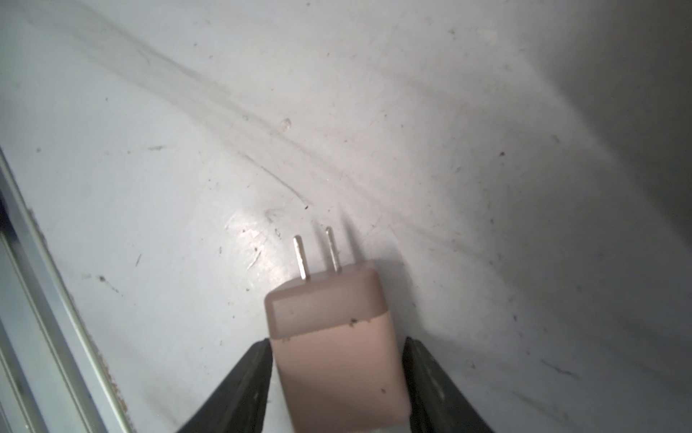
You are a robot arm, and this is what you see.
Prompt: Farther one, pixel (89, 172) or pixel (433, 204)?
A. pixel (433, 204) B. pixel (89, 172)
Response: B.

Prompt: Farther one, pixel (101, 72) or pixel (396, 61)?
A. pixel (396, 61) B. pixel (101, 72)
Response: B.

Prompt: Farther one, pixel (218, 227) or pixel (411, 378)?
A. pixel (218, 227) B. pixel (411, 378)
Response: A.

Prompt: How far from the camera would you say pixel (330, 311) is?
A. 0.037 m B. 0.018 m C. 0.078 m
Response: C.

